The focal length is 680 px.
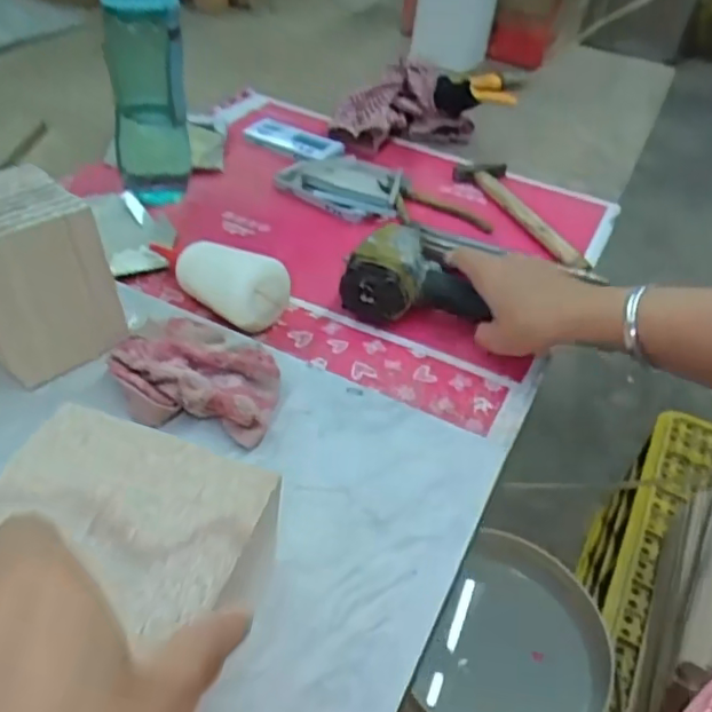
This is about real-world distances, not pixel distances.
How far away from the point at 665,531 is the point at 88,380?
0.817 meters

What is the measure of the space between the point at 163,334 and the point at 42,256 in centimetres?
10.5

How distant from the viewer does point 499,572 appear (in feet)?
2.658

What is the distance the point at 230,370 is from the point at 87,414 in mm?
143

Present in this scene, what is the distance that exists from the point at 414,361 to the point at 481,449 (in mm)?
114

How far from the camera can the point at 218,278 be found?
575 millimetres

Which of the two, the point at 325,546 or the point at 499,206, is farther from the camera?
the point at 499,206

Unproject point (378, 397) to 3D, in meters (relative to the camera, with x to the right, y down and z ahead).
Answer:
(0.017, 0.033, 0.530)

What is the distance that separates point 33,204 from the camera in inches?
18.97

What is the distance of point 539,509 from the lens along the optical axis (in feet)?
4.284

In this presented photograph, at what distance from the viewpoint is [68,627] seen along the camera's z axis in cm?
19.2

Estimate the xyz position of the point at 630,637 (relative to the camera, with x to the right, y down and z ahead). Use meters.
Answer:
(0.335, 0.344, 0.832)

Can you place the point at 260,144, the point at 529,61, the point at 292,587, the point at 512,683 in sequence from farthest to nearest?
1. the point at 529,61
2. the point at 260,144
3. the point at 512,683
4. the point at 292,587

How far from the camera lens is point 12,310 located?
47.4 cm

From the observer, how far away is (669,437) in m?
1.095

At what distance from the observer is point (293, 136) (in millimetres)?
887

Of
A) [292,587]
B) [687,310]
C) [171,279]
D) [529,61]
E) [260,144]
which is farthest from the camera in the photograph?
[529,61]

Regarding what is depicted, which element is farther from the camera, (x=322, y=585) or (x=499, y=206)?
(x=499, y=206)

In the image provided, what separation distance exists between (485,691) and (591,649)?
134 mm

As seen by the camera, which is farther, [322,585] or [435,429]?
[435,429]

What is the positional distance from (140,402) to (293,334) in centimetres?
16.1

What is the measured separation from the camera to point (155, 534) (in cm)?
31.2

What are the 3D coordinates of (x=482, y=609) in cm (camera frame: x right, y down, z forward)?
(14.7, 29.6, 79.3)
